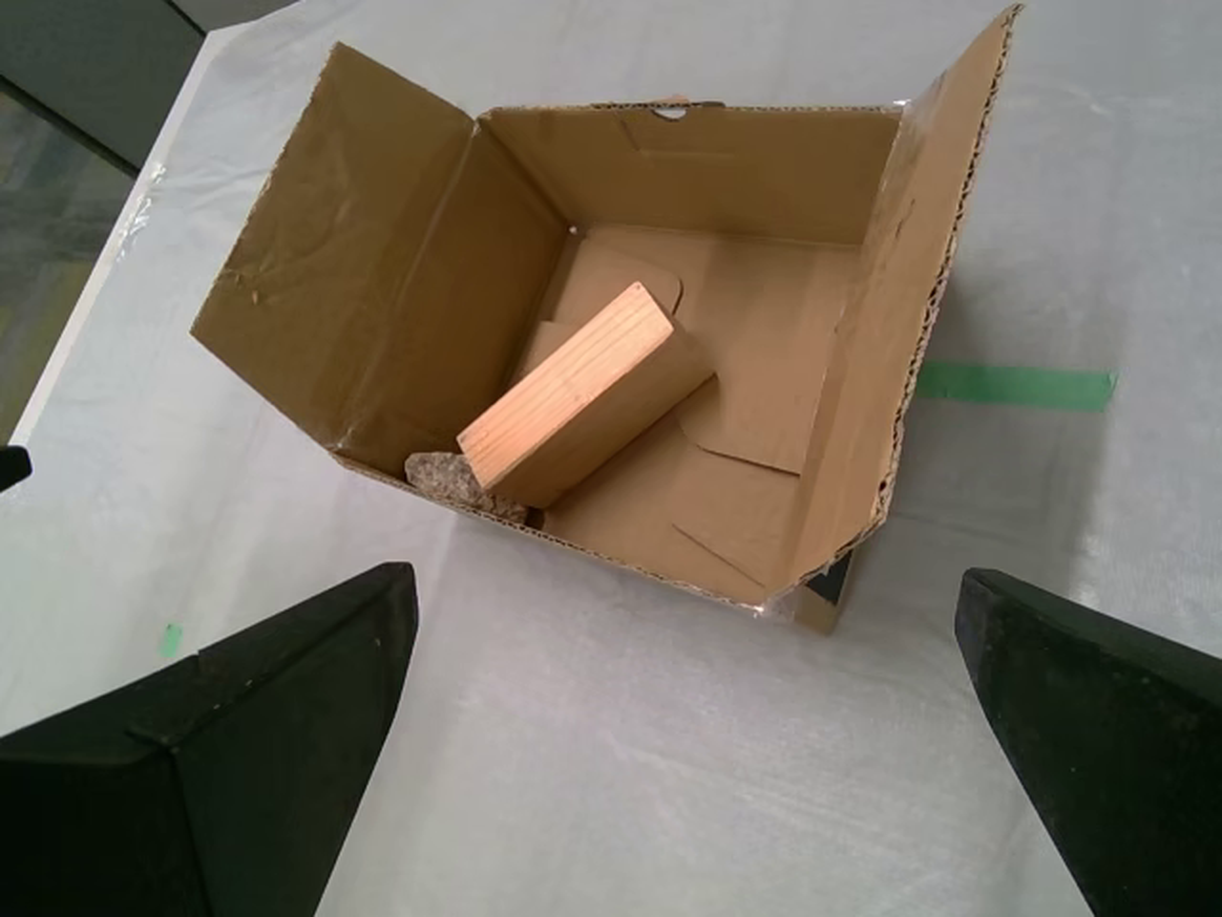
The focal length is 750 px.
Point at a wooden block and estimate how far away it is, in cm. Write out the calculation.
Location: (631, 363)
Opposite edges: (483, 486), (674, 327)
Apparent span = sqrt((674 - 483)^2 + (486 - 327)^2) = 249 px
Actual span: about 12.1 cm
Distance = focal length * actual span / apparent span = 750 * 12.1 / 249 = 36.4 cm
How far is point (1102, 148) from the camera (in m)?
0.353
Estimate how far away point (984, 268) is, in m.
0.359
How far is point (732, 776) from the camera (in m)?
0.333
